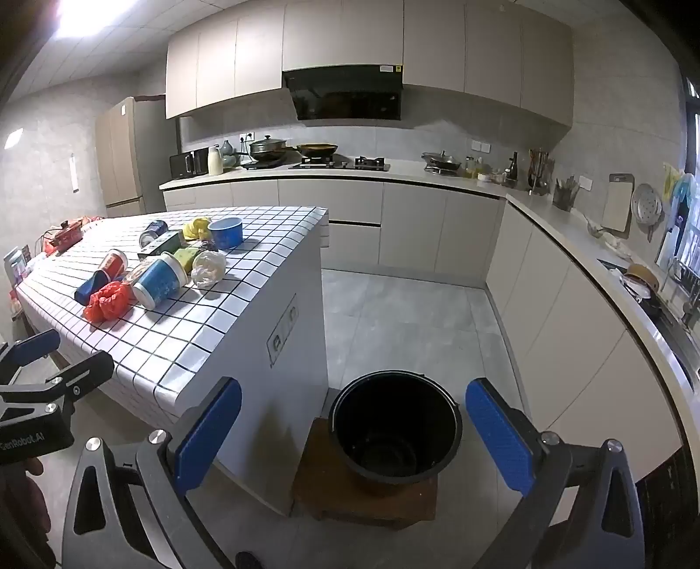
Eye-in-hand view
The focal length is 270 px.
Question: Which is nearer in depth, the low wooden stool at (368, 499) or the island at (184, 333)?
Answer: Between the low wooden stool at (368, 499) and the island at (184, 333), the one closer to the camera is the island.

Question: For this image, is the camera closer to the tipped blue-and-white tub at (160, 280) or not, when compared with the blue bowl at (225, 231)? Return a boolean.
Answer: True

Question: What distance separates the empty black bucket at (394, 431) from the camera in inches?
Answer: From where the picture was taken, the empty black bucket at (394, 431) is about 24.4 inches away.

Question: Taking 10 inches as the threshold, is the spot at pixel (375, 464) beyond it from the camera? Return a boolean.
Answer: True

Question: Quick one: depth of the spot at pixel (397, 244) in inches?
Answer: The spot at pixel (397, 244) has a depth from the camera of 75.4 inches.

